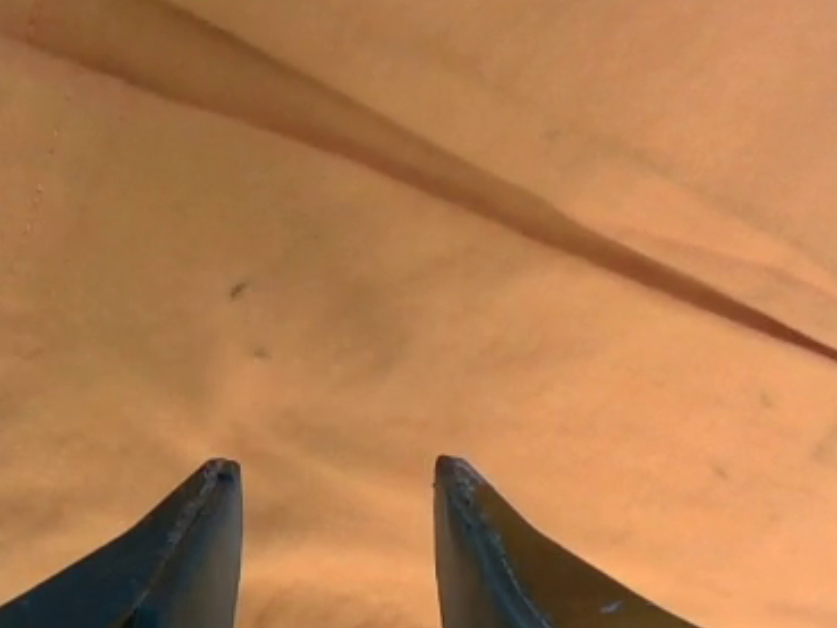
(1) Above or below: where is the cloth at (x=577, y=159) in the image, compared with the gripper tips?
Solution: Above
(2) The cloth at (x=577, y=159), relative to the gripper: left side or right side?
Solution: Right
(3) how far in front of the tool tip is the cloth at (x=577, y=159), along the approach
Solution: 45 millimeters
